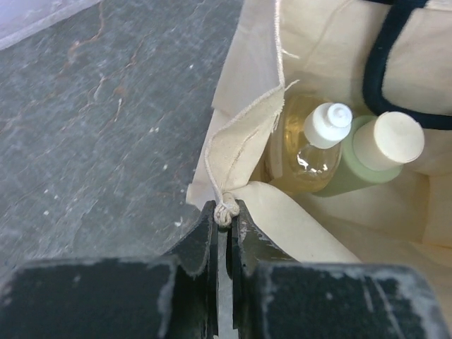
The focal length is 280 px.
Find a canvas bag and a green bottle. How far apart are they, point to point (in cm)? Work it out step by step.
Canvas bag: at (300, 46), depth: about 21.8 cm
Green bottle: at (383, 143), depth: about 22.5 cm
Difference in the image plane: about 10.4 cm
Depth difference = 22.5 - 21.8 = 0.7 cm
Total distance = sqrt(difference in the image plane^2 + depth difference^2) = sqrt(10.4^2 + 0.7^2) = 10.4 cm
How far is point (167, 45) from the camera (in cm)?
39.6
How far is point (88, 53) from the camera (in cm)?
38.0
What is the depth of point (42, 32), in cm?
37.8
